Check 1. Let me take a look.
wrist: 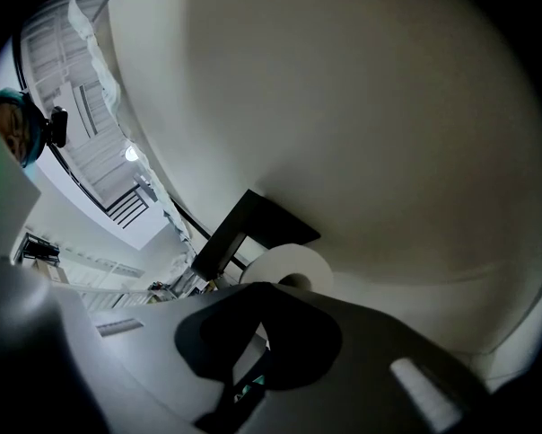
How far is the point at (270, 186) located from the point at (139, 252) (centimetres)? ~306.8 cm
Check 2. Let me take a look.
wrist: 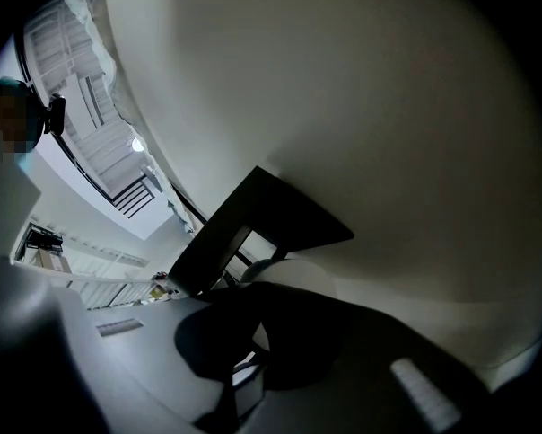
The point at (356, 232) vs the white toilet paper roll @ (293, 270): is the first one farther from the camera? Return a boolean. false
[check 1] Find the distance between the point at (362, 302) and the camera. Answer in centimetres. ~23.5 cm
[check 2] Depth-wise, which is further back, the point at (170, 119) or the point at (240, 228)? the point at (170, 119)
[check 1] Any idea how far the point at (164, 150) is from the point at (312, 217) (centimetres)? ~32.7 cm
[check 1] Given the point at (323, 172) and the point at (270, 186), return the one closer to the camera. the point at (323, 172)
